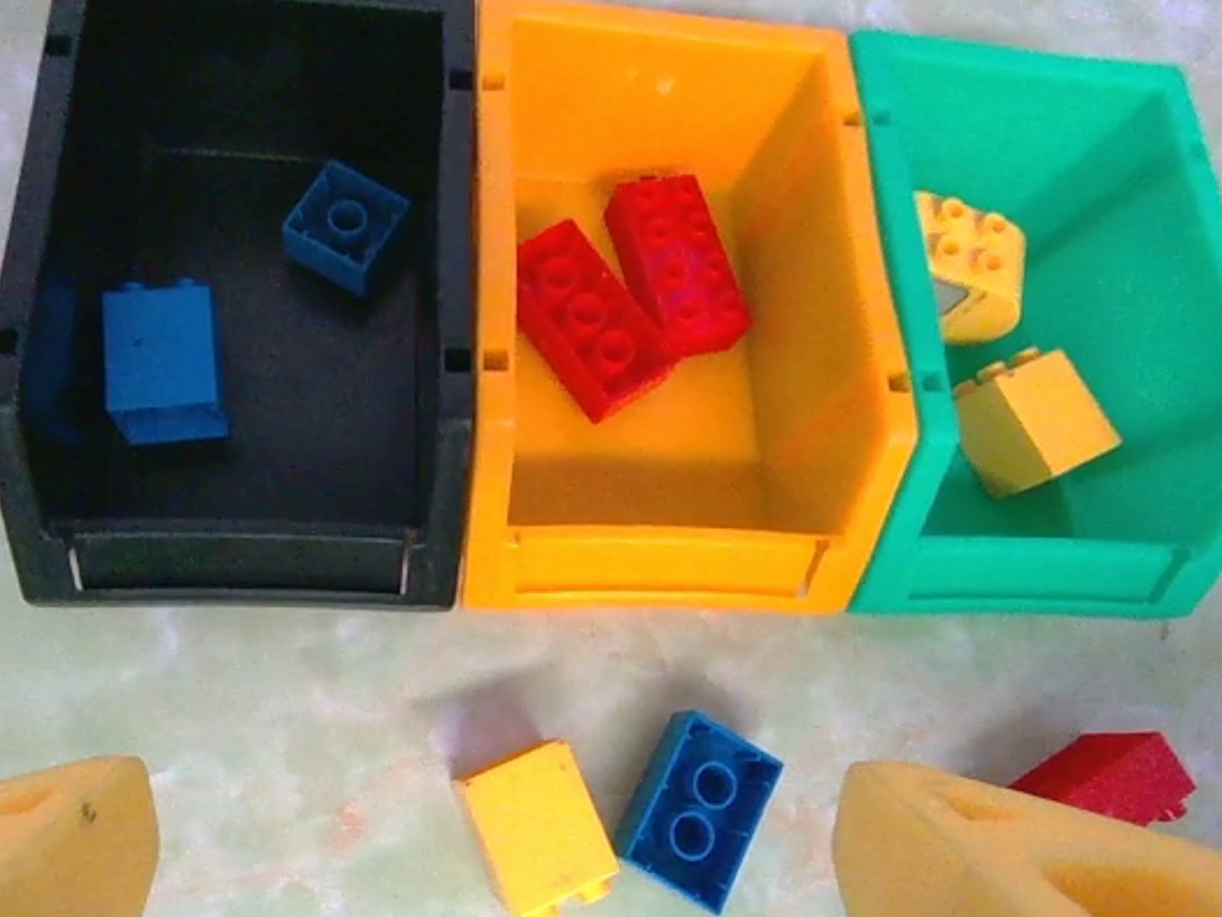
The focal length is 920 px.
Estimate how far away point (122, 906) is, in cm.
8.7
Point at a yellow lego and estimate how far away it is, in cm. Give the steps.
Location: (536, 829)
Endpoints: (507, 759), (569, 902)
Size in the image = sqrt((569 - 507)^2 + (902 - 759)^2) = 156 px
True size: about 4.1 cm
Distance = focal length * true size / size in the image = 920 * 4.1 / 156 = 24.2 cm
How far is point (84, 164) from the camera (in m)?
0.260
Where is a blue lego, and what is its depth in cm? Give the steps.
Location: (699, 808)
Endpoints: (663, 884), (737, 733)
Size in the image = sqrt((737 - 663)^2 + (884 - 733)^2) = 168 px
True size: about 4.8 cm
Distance = focal length * true size / size in the image = 920 * 4.8 / 168 = 26.3 cm
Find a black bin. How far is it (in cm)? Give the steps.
Location: (45, 254)
Endpoints: (0, 277), (472, 284)
Size in the image = sqrt((472 - 0)^2 + (284 - 277)^2) = 472 px
True size: about 11.9 cm
Distance = focal length * true size / size in the image = 920 * 11.9 / 472 = 23.2 cm
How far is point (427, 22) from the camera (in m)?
0.274
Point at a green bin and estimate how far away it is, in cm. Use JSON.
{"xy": [1137, 164], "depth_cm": 31.3}
